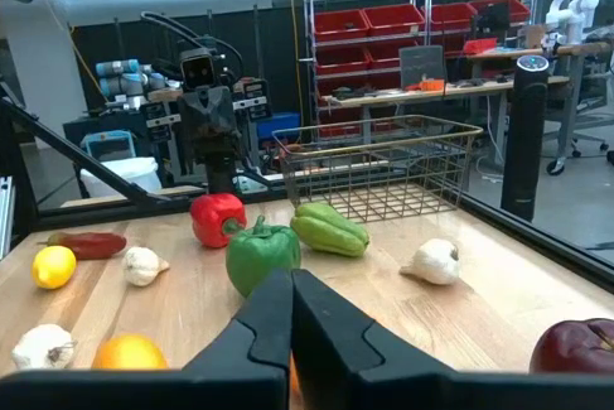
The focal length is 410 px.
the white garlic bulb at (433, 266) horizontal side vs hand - right
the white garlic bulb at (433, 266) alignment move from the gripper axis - 17.3 centimeters right / 14.4 centimeters down
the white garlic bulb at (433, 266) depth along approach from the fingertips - 28.1 centimeters
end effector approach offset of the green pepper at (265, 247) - 27.3 centimeters
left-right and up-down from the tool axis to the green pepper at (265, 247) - 0.2 centimeters left / 11.8 centimeters down
